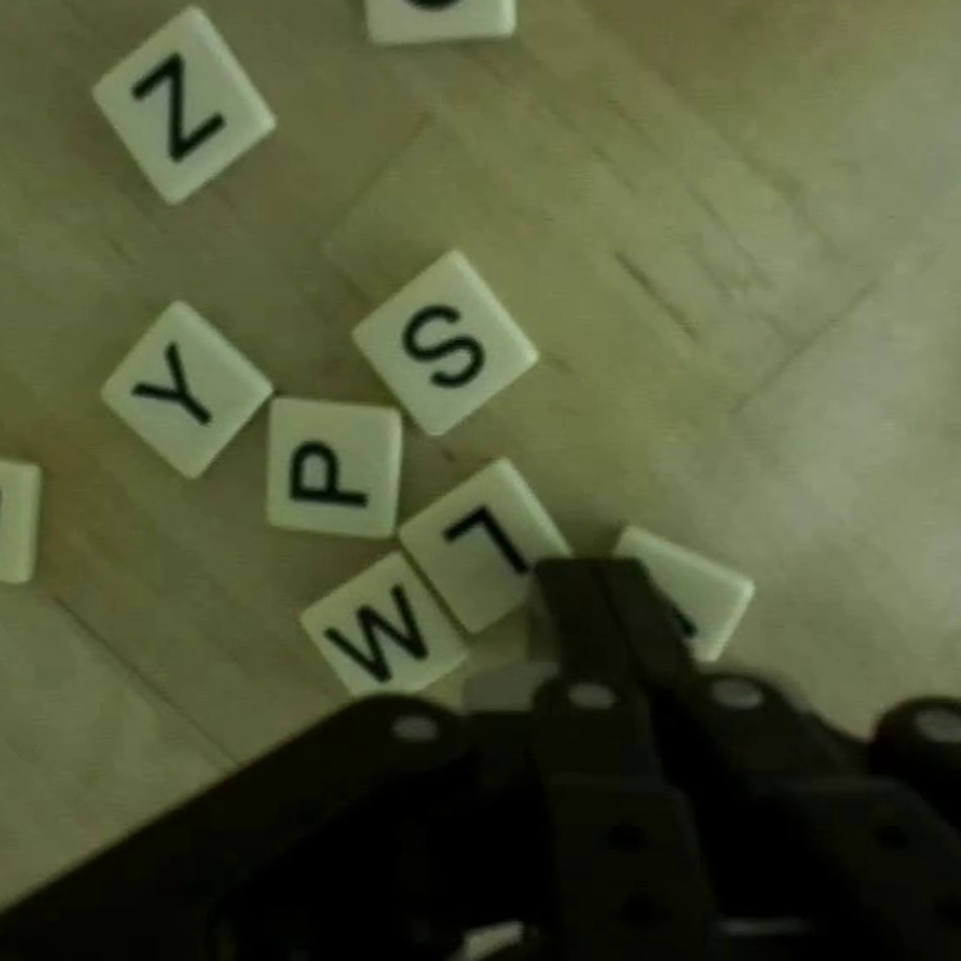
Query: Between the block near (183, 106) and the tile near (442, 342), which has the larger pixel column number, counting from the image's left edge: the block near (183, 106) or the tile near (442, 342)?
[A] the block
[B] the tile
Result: B
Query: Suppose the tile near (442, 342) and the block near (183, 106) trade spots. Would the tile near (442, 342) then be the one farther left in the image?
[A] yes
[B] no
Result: A
